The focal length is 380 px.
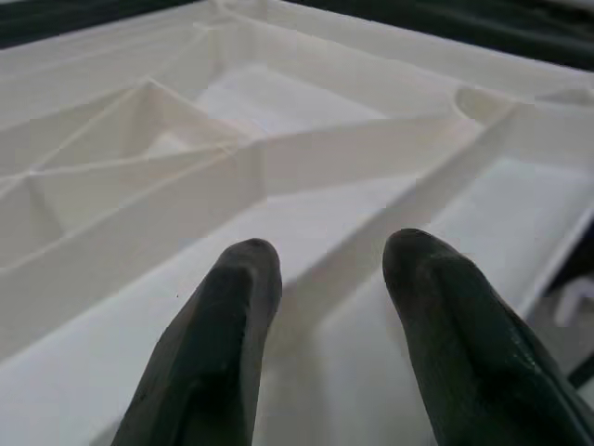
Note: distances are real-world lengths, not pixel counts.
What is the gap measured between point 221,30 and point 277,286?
9.77 inches

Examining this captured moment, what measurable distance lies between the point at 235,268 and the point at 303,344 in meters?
0.055

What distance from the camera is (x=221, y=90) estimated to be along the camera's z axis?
27.2 cm

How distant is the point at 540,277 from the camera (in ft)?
0.446

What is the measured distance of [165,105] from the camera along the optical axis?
0.718 ft

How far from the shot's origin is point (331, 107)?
9.74 inches

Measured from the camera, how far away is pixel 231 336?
6.0 centimetres

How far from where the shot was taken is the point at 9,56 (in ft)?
0.779

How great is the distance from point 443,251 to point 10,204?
0.149m

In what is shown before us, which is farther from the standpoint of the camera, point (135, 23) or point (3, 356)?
point (135, 23)

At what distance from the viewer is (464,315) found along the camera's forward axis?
0.206 ft

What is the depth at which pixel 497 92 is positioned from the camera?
199 mm

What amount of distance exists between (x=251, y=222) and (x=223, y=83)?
0.528ft

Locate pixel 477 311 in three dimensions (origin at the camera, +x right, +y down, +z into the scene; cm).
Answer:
(3.0, 1.5, 6.3)

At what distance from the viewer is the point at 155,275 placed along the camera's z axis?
0.476ft

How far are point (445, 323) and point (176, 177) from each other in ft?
0.368

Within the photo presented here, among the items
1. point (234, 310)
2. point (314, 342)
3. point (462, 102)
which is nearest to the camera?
point (234, 310)

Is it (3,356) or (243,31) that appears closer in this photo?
(3,356)

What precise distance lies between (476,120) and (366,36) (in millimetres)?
98

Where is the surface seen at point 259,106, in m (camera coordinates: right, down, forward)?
(-0.027, -0.078, 0.253)

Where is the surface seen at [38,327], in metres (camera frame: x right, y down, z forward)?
(-0.087, 0.035, 0.124)

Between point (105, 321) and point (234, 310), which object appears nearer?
point (234, 310)

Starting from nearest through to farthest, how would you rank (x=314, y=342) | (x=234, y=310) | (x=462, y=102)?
(x=234, y=310), (x=314, y=342), (x=462, y=102)
